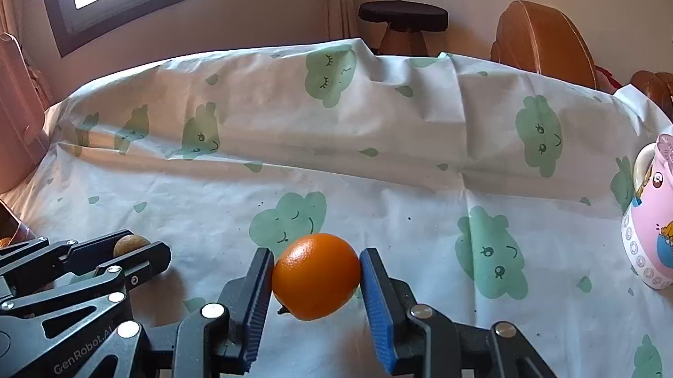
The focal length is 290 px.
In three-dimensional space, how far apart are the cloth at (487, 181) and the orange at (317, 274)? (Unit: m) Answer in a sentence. The real-world distance between the cloth at (487, 181) and the orange at (317, 274) is approximately 0.148 meters.
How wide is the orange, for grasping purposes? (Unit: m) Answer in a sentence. The width across the orange works out to 0.036 meters.
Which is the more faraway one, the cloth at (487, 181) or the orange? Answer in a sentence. Given the cloth at (487, 181) and the orange, the farther one from the lens is the cloth.
